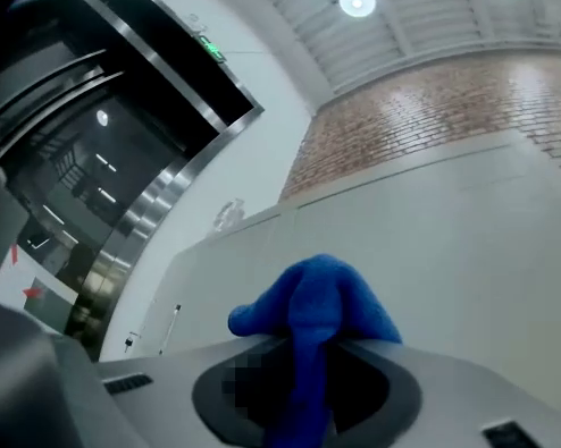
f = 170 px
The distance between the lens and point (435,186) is 10.8 centimetres.
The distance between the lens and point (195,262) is 36.9 centimetres.
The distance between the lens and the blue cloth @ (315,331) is 8.1 centimetres.
